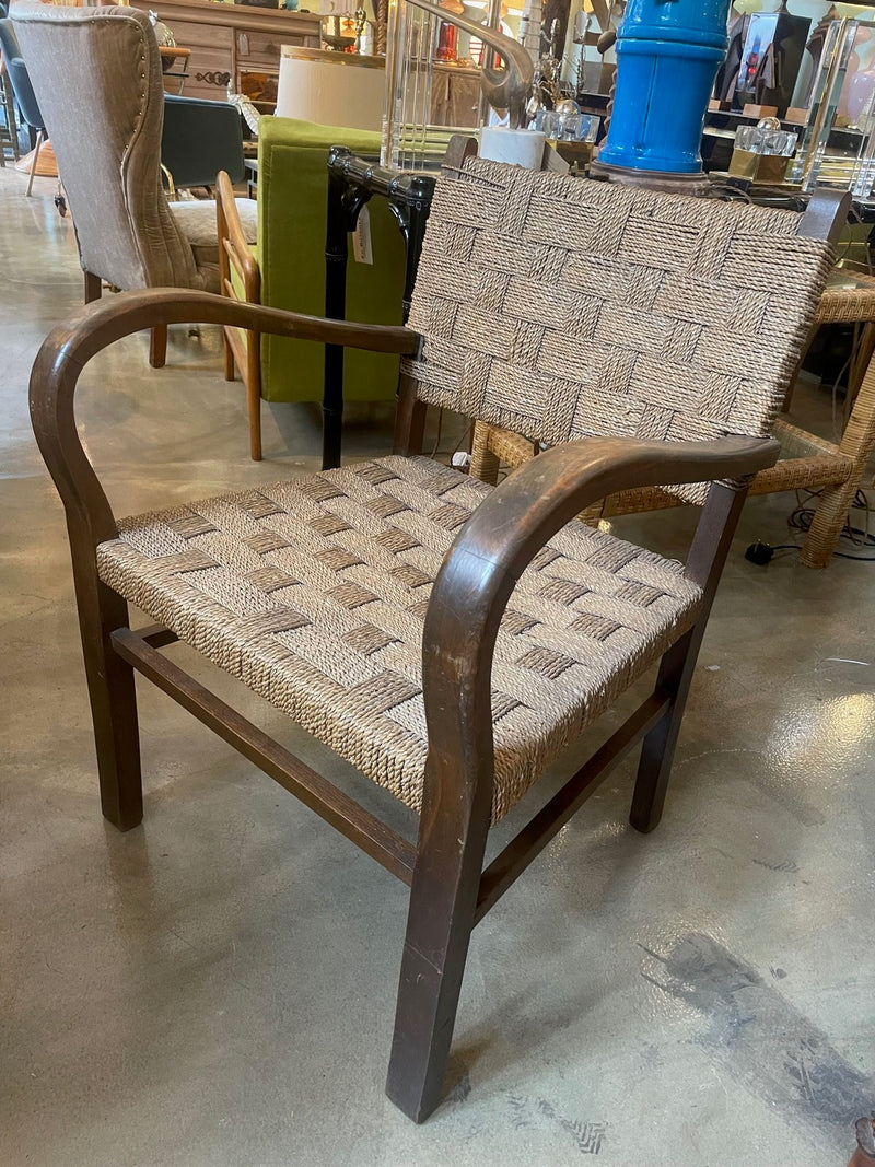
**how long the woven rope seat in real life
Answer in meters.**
0.6

